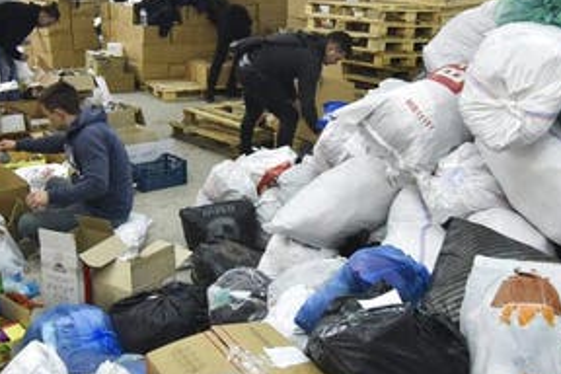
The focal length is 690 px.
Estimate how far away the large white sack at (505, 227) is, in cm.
212.1
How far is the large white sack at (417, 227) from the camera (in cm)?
239.5
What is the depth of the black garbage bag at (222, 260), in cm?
282.8
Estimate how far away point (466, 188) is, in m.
2.346
